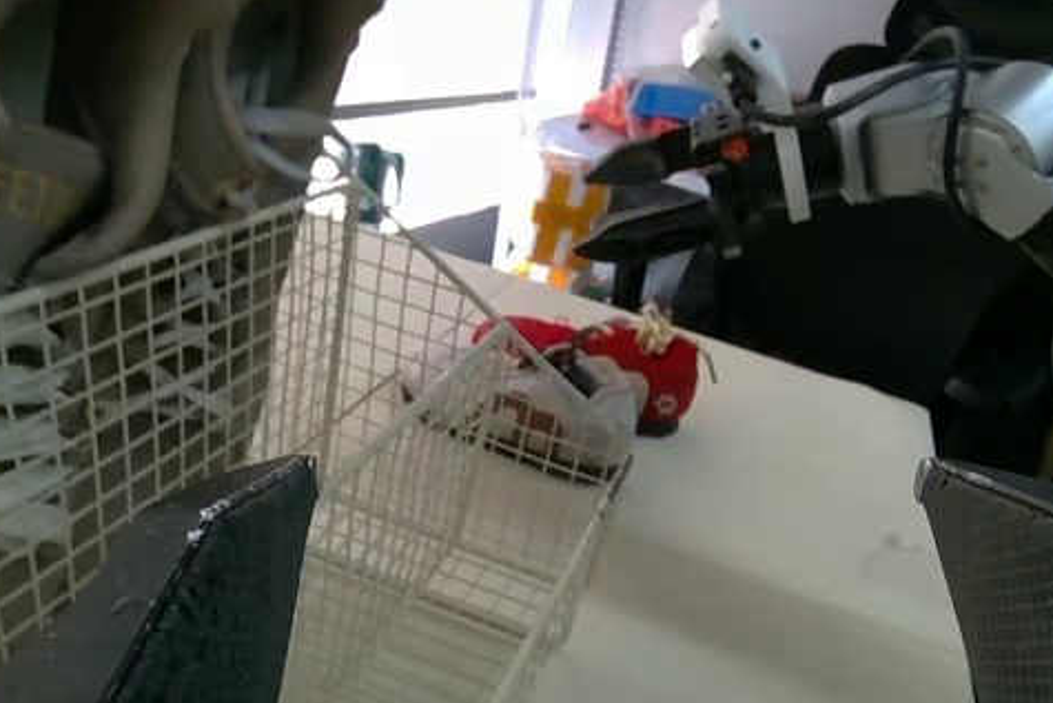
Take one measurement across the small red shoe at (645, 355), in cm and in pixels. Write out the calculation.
Real span ≈ 7.9 cm
Endpoints: (620, 318), (684, 411)
Span in the image = √((684 − 620)² + (411 − 318)²) = 113 px
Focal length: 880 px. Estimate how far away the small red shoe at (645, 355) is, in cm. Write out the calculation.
Depth = focal length × real span / span in the image = 880 × 7.9 / 113 = 61.5 cm
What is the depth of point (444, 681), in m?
0.376
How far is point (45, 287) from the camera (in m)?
0.210
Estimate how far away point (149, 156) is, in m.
0.223
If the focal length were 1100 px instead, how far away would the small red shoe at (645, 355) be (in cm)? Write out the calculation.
Depth = focal length × real span / span in the image = 1100 × 7.9 / 113 = 76.9 cm
